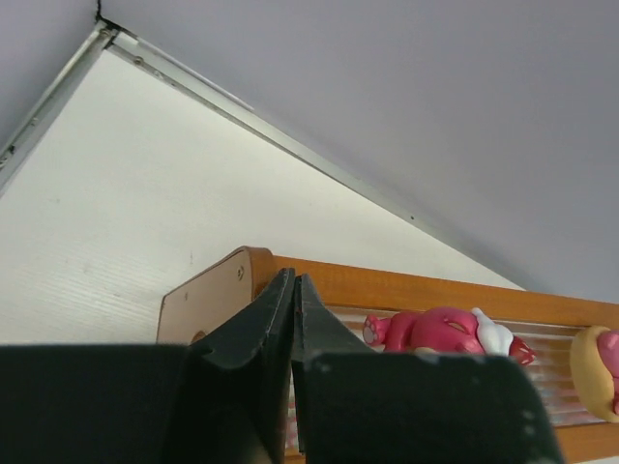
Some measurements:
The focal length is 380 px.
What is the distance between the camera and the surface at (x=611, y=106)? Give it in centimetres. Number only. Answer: 35.0
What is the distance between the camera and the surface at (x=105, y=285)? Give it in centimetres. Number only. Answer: 39.5
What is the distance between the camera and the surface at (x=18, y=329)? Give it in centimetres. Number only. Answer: 35.4
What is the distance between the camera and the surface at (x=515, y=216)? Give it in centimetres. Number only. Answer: 56.4
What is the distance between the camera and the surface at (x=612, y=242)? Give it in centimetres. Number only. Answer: 53.8
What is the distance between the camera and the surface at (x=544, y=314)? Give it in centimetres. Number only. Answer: 25.2
